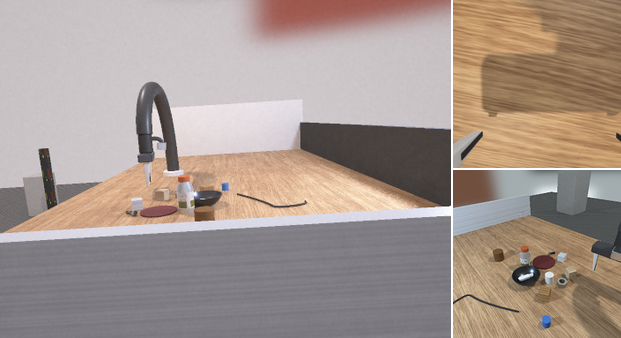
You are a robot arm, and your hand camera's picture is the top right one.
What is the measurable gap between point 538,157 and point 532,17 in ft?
0.46

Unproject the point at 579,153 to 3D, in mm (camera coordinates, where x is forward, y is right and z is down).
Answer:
(148, 44, 72)

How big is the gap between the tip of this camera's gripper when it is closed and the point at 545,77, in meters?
0.05

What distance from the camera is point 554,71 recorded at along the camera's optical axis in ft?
0.46

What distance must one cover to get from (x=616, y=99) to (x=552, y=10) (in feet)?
0.35

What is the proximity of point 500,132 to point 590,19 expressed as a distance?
141 millimetres

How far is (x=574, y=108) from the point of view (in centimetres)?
14.4

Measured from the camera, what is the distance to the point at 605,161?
0.492ft

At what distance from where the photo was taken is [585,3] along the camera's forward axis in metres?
0.13

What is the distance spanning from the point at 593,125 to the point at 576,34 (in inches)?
3.63

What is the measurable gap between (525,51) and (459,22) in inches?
2.64

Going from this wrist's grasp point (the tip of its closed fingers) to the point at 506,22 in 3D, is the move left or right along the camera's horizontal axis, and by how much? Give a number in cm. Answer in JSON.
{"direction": "left", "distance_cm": 3.9}

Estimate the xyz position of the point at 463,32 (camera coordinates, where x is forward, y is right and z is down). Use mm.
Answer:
(135, -69, -48)

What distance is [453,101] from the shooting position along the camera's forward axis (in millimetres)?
141

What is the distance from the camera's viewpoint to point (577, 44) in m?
0.14

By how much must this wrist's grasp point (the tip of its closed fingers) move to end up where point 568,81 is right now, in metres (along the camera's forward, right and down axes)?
(0.025, 0.021, -0.043)

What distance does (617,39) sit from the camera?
5.43 inches

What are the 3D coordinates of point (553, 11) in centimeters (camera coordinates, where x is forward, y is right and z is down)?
(13.4, 1.5, -6.9)

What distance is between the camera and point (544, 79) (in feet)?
0.46

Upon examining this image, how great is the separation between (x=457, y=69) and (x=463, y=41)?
0.089 ft

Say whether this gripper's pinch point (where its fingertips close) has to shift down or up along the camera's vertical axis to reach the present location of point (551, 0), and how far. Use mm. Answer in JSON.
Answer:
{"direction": "up", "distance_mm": 119}

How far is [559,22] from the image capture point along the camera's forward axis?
0.444ft
